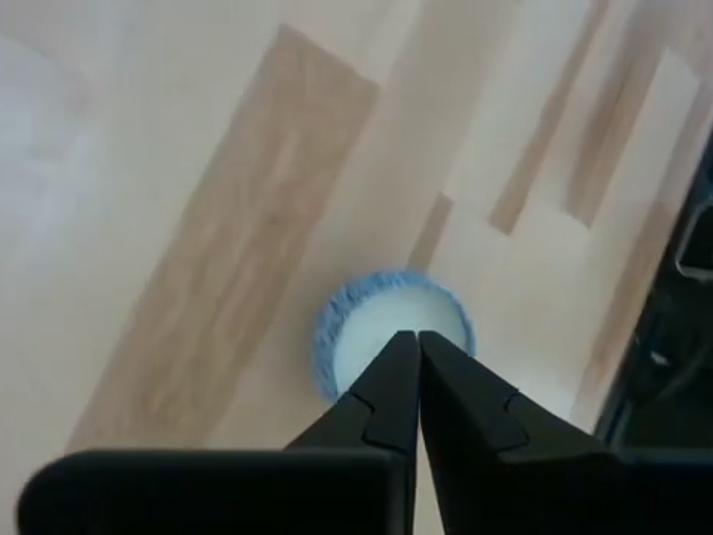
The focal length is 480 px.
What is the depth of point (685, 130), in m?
0.285
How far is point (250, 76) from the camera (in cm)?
19.3
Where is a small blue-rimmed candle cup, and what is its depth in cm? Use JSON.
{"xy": [391, 302], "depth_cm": 18.6}
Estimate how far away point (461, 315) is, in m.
0.202
